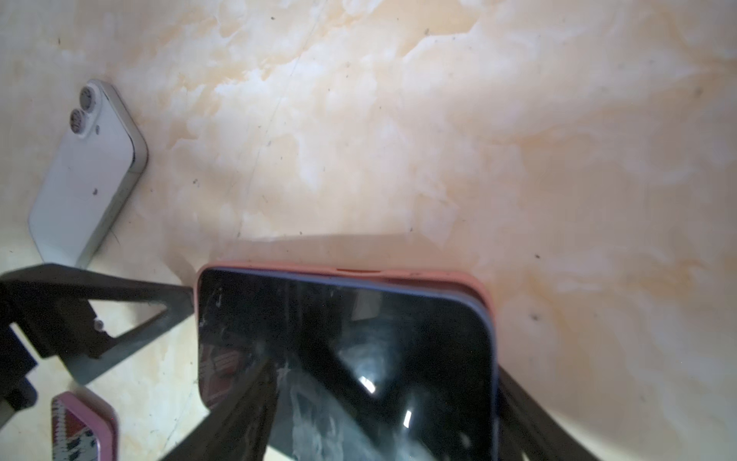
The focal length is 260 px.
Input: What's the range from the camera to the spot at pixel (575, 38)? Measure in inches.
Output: 3.4 inches.
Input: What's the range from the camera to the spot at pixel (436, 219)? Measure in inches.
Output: 4.1 inches.
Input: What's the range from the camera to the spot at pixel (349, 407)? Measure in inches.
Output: 3.8 inches.
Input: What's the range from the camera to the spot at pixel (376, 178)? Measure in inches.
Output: 4.5 inches.
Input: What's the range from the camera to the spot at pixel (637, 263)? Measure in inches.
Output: 3.3 inches.
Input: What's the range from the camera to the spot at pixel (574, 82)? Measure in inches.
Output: 3.4 inches.
